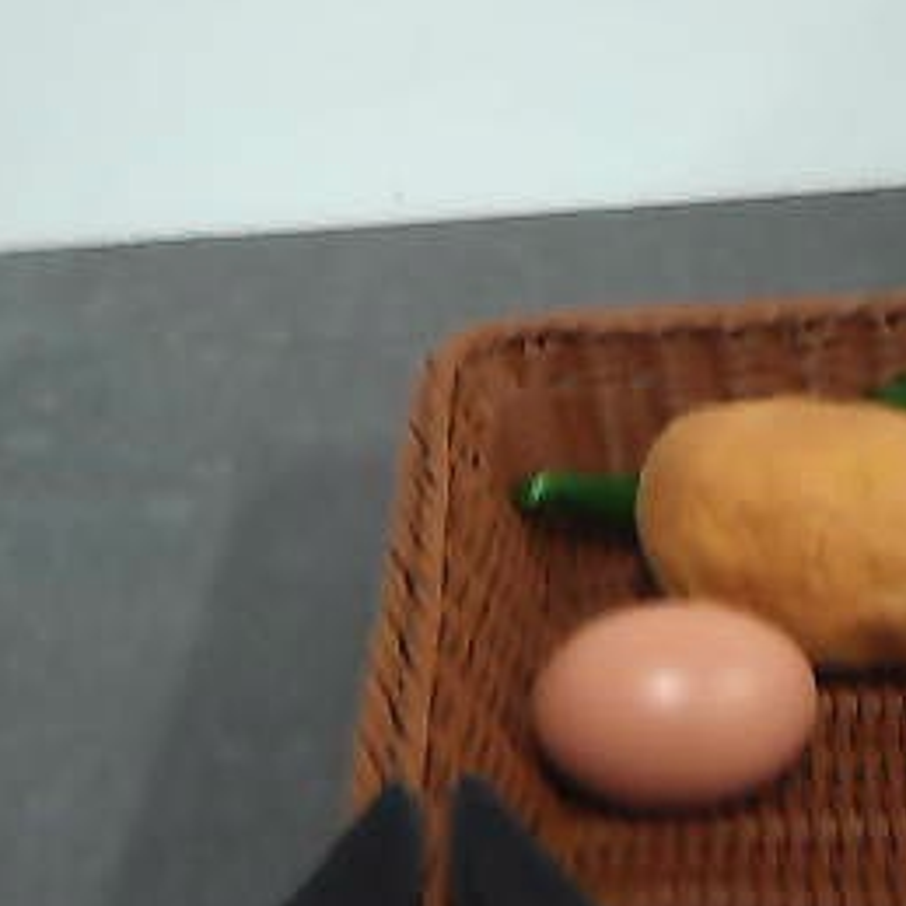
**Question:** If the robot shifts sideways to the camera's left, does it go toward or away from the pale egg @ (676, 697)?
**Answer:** away from

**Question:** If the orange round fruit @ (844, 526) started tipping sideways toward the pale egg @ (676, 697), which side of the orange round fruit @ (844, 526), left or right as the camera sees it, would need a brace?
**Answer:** left

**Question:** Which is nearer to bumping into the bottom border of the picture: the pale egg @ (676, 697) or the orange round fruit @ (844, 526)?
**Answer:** the pale egg

